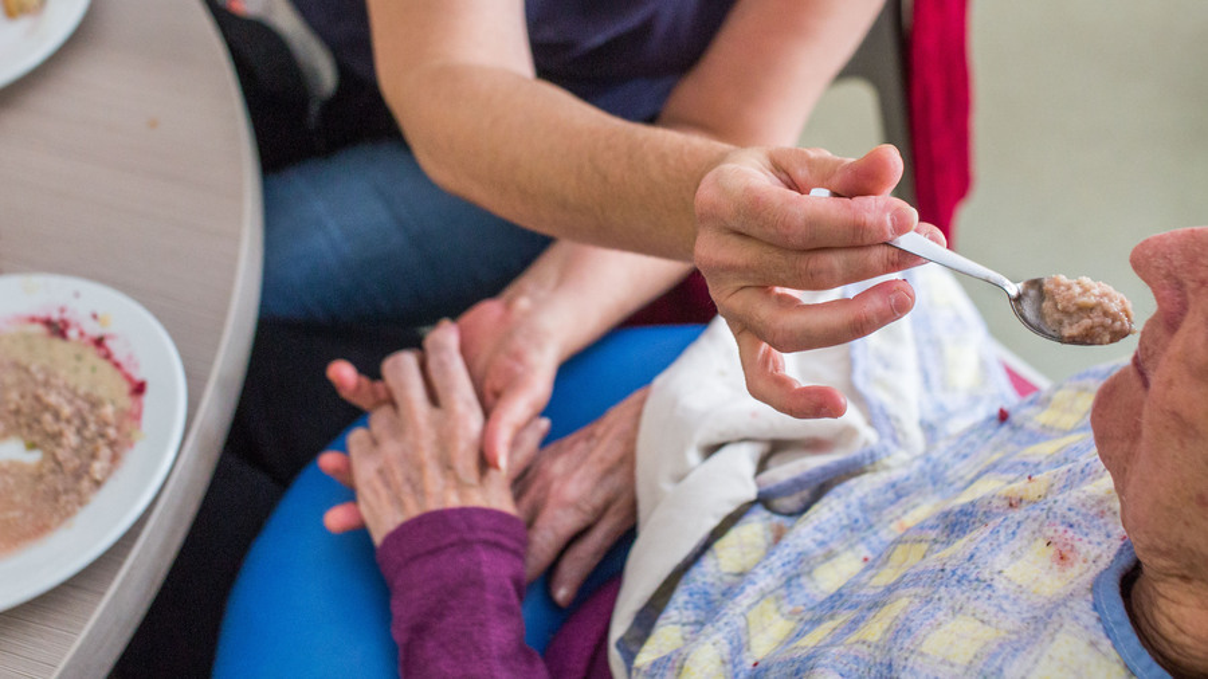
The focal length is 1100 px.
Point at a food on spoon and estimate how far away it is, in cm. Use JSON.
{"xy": [1086, 310], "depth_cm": 58.5}
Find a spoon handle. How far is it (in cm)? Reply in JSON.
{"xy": [941, 255], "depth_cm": 52.3}
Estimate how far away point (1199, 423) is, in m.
0.46
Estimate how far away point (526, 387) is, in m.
0.84
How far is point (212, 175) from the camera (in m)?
0.80
